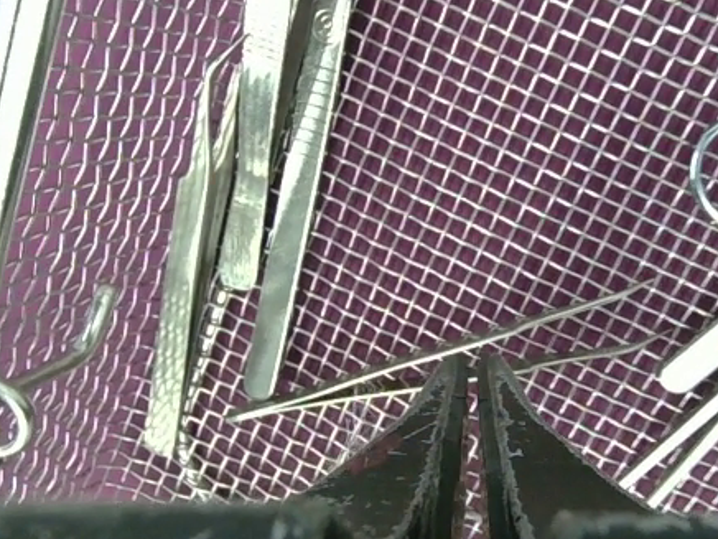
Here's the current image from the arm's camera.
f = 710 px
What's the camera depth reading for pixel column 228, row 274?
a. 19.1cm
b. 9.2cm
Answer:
a.
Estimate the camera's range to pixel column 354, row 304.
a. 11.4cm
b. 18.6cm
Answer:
b.
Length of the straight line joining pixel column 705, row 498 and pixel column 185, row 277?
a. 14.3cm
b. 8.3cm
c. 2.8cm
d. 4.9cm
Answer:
a.
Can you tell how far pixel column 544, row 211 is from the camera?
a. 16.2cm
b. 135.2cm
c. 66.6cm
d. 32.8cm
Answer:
a.
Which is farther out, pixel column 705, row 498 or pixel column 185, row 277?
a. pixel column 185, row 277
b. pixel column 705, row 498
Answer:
a.
